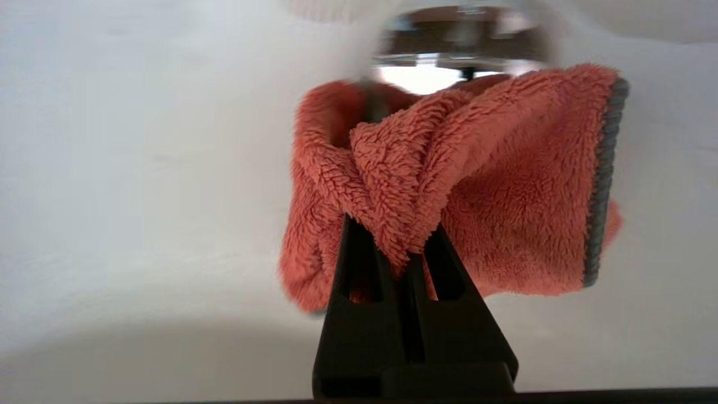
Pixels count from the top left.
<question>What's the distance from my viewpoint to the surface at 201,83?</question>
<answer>approximately 19.2 cm</answer>
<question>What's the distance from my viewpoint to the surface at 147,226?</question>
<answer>approximately 21.7 cm</answer>
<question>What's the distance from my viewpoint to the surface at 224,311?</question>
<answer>approximately 21.5 cm</answer>
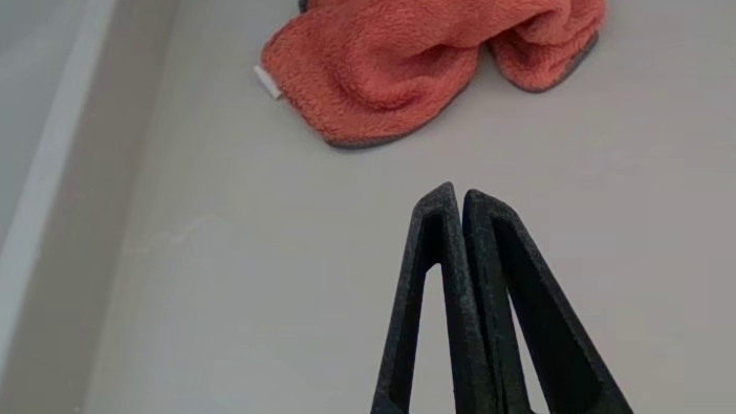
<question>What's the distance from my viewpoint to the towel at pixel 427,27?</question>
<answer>approximately 32.1 cm</answer>
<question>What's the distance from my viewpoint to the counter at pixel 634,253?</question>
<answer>approximately 31.0 cm</answer>
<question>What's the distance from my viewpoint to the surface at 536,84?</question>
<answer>approximately 35.7 cm</answer>
